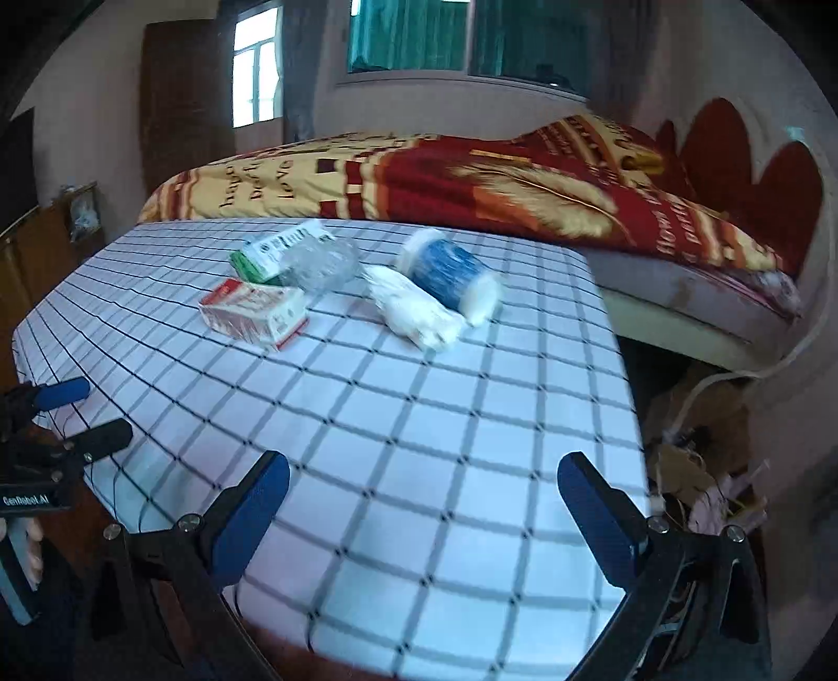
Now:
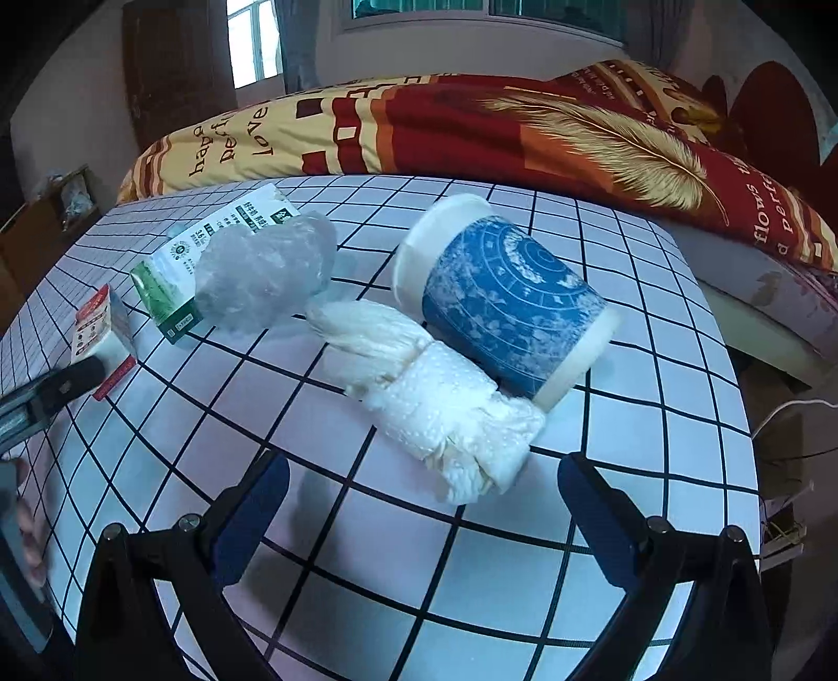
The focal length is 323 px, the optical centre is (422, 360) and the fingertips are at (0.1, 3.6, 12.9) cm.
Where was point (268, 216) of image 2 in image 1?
[318, 238]
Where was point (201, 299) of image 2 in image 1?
[284, 275]
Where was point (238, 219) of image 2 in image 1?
[299, 237]
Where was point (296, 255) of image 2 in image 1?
[345, 256]
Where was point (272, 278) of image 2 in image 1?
[334, 266]
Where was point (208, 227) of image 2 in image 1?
[281, 238]
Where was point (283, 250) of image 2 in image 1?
[340, 252]
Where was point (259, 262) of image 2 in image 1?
[328, 257]
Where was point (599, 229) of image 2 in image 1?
[522, 254]
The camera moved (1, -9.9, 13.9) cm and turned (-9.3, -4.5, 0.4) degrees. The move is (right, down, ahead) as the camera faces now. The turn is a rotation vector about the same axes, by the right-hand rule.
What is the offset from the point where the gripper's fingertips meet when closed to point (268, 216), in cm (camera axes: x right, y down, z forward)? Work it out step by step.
Same point in image 1: (318, 238)
Lens distortion: too large to triangulate
Depth by eye ≈ 19.5 cm
Right of the camera ≈ -11.0 cm
Down from the camera ≈ -10.4 cm
From the fingertips = (right, down, depth) - fingertips = (-11.0, -10.4, 19.5) - (0.1, 3.6, 12.9) = (-11.1, -14.0, 6.6) cm
Between the fingers? no
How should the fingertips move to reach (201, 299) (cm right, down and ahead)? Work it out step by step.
Same point in image 1: (284, 275)
Lens distortion: too large to triangulate
Depth by eye ≈ 15.4 cm
Right of the camera ≈ -13.0 cm
Down from the camera ≈ -3.6 cm
From the fingertips = (right, down, depth) - fingertips = (-13.0, -3.6, 15.4) - (0.1, 3.6, 12.9) = (-13.1, -7.2, 2.5) cm
Between the fingers? no
